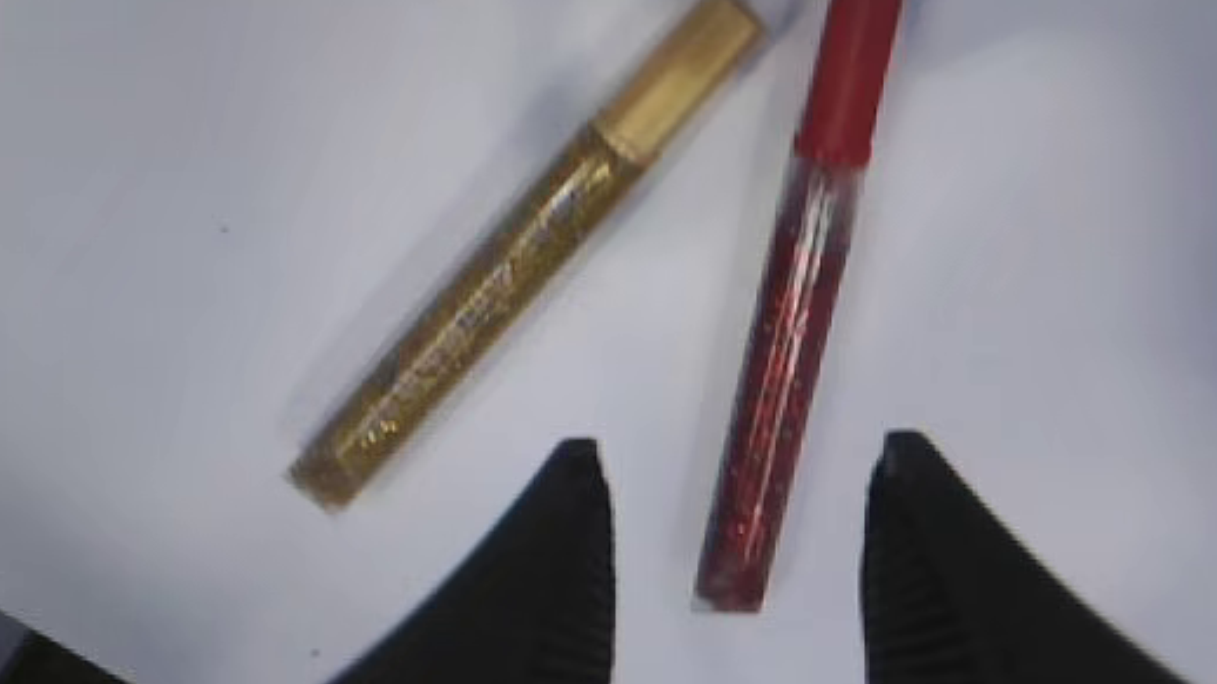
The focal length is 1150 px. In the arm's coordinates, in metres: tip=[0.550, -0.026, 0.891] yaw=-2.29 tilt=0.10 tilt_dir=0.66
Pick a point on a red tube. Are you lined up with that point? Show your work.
Red tube: pixel (797, 292)
Spot straight below the gripper: (773, 160)
Gap right in the image ≈ 0.005 m
Gap up in the image ≈ -0.019 m
Image right, in the arm's axes = (cos(yaw), sin(yaw)) = (cos(-2.29), sin(-2.29)) = (-0.659, -0.752)
Image up, in the arm's axes = (-sin(yaw), cos(yaw)) = (0.752, -0.659)
Move = gap right * image right + gap up * image up = 0.005 * (-0.659, -0.752) + (-0.019) * (0.752, -0.659) = (-0.018, 0.009) m
Target = tip + move = (0.550, -0.026) + (-0.018, 0.009) = (0.532, -0.017) m
Length of the move = sqrt((-0.018)^2 + 0.009^2) = 0.02012 m
Lined up (within 0.02 m)? 0.02012 >= 0.02, so no
